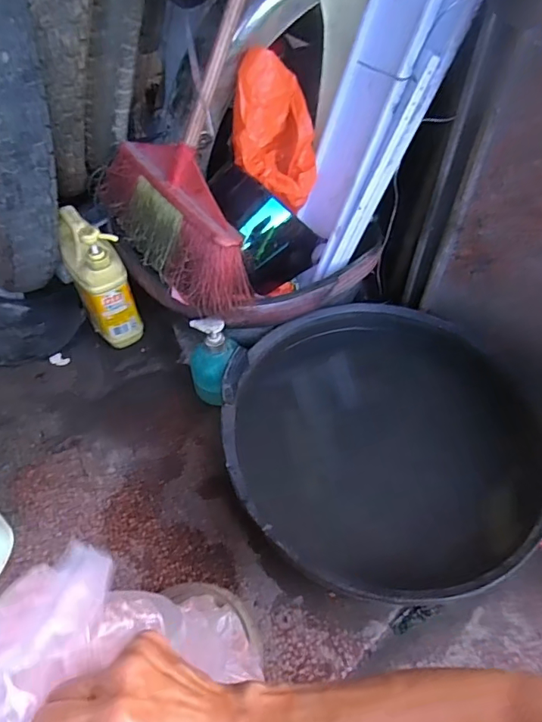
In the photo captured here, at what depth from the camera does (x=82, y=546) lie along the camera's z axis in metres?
0.270

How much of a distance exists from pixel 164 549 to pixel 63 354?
40.7 centimetres

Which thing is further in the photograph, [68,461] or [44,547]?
[68,461]

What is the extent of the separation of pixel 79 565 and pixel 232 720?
0.125m

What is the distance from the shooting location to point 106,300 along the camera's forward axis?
778mm

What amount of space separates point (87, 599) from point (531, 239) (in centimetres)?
61.3

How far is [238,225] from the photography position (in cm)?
74.3

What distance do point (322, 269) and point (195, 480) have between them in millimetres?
391

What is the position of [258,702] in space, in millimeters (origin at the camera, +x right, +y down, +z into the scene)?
(-7, 202, 289)

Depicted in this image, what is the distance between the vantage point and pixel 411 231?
0.809 m

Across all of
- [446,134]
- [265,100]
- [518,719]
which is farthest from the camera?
[265,100]

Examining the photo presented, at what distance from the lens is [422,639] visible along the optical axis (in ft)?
2.061

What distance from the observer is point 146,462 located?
0.750 metres

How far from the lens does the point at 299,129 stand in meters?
0.735

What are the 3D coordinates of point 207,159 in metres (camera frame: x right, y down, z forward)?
(-0.108, -0.341, 0.825)

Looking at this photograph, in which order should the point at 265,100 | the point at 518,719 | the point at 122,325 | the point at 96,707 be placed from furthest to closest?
the point at 122,325, the point at 265,100, the point at 518,719, the point at 96,707

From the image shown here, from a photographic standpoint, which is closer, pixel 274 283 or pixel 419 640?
pixel 419 640

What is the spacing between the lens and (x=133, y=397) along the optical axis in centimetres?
83.1

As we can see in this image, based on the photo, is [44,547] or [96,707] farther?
[44,547]

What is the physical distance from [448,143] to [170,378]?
1.831 ft

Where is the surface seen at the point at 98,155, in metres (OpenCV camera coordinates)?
(-0.299, -0.357, 0.848)

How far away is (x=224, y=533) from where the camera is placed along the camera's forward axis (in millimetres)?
686

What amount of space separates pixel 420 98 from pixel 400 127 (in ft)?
0.132
